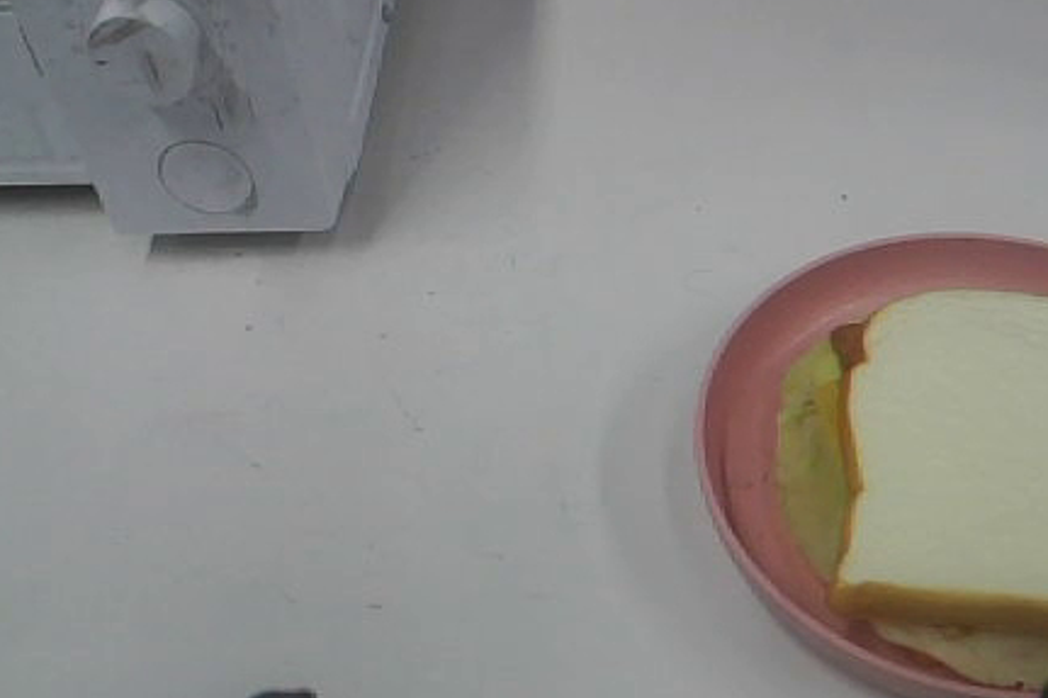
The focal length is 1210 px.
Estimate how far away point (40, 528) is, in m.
0.44
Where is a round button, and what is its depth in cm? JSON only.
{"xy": [205, 176], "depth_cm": 49.2}
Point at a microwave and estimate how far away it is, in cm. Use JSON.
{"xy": [178, 66], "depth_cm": 43.6}
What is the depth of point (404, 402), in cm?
47.7
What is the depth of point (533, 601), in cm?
41.6
